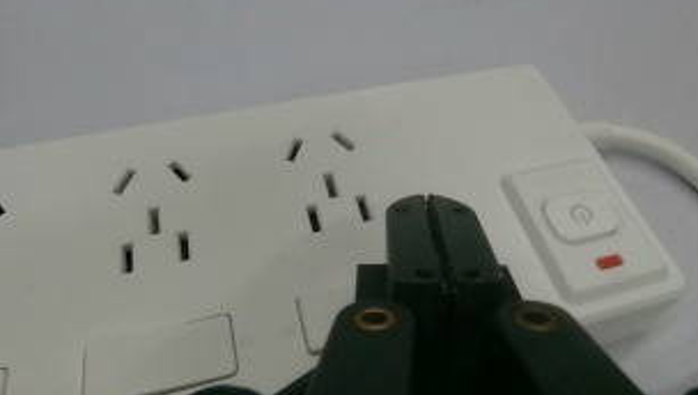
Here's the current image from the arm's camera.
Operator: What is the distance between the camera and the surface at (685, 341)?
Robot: It's roughly 13.0cm from the lens.
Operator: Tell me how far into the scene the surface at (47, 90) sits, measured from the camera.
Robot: Close to 18.7cm.
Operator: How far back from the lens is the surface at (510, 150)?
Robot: It's roughly 13.8cm from the lens.
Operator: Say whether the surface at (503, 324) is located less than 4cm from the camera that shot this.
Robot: no
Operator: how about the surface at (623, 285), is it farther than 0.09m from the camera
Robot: yes
